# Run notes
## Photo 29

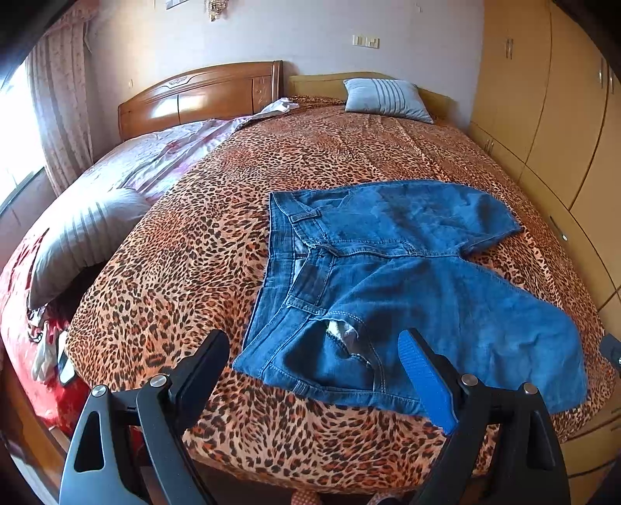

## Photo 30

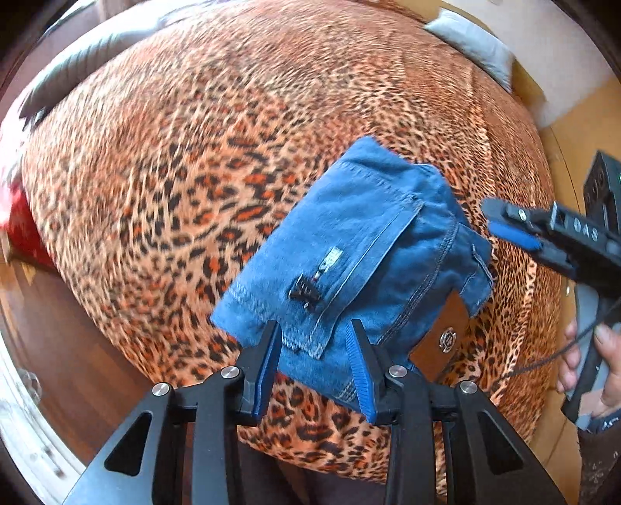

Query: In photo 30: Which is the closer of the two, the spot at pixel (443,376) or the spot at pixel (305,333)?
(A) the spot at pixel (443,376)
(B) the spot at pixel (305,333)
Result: (B)
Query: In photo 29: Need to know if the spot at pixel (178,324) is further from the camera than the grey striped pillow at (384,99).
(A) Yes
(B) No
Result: (B)
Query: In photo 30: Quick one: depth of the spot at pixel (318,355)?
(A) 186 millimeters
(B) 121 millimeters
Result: (A)
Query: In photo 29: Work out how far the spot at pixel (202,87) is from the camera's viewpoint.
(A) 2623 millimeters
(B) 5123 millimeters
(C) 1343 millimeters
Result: (C)
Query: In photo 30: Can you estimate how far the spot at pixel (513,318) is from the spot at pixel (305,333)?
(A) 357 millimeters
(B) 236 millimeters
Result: (A)
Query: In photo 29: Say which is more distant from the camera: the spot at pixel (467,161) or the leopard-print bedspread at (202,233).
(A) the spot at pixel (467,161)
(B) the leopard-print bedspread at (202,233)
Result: (A)
